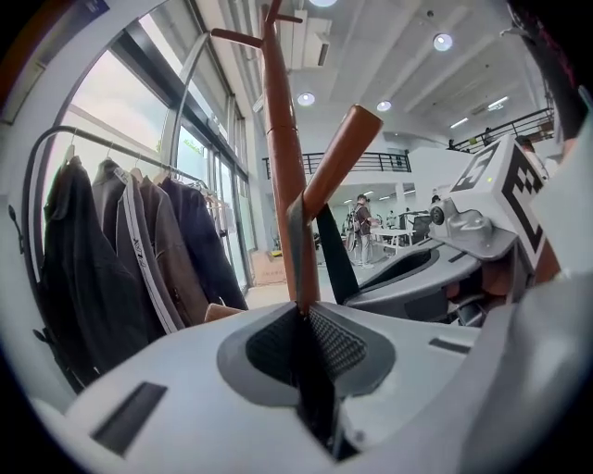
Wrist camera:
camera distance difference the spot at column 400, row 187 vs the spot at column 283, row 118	461.8 cm
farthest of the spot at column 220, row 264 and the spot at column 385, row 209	the spot at column 385, row 209
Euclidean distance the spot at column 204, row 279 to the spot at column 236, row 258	191.6 cm
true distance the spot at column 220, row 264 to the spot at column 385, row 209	613.5 cm
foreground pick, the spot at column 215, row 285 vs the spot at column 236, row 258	the spot at column 215, row 285
